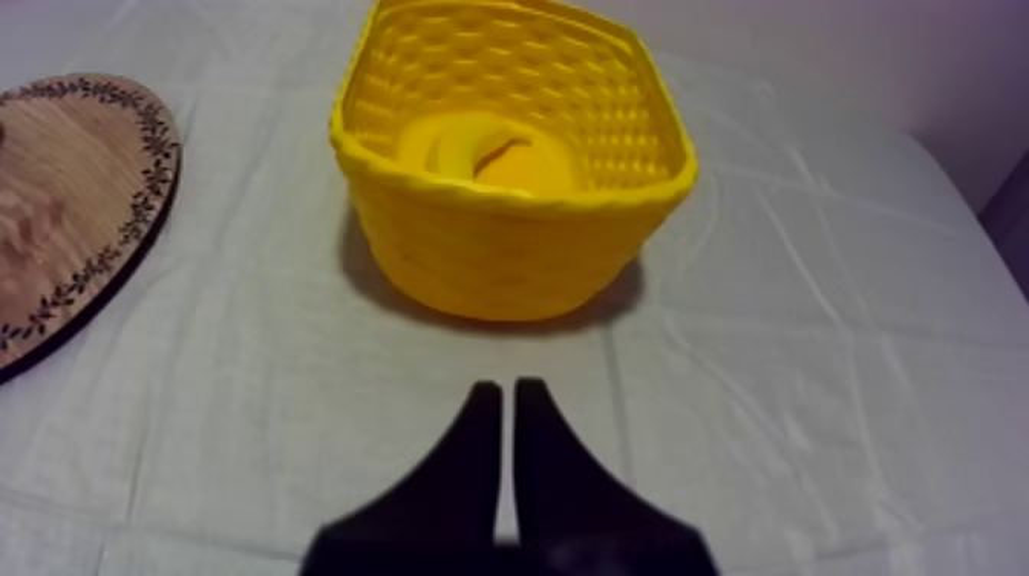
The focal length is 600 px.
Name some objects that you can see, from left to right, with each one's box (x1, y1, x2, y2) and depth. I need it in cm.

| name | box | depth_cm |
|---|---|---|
| round wooden board | [0, 75, 181, 383] | 32.5 |
| yellow plastic basket | [331, 0, 698, 320] | 26.5 |
| yellow banana | [426, 112, 527, 179] | 42.2 |

